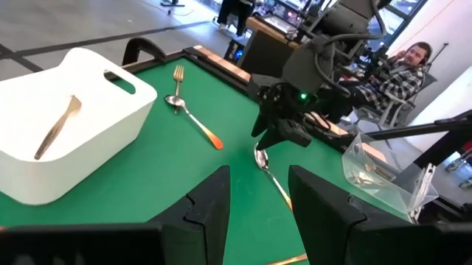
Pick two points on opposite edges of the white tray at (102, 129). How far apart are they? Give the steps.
Real size ~ 14.1 cm
Edges: (26, 75), (98, 167)
Size in the image = sqrt((98 - 26)**2 + (167 - 75)**2) = 117 px
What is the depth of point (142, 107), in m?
0.321
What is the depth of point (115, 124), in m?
0.272
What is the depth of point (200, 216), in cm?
6.2
